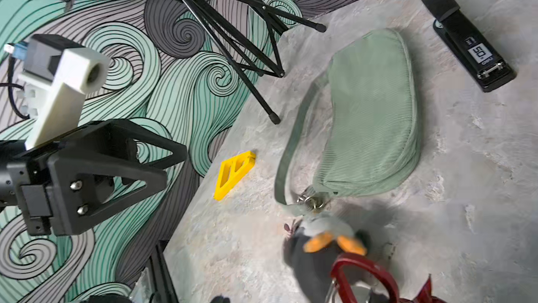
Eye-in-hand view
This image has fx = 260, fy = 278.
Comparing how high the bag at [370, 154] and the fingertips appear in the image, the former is higher.
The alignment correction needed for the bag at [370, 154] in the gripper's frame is 9.6cm right and 9.8cm down.
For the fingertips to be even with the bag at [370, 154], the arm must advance 21.5cm.
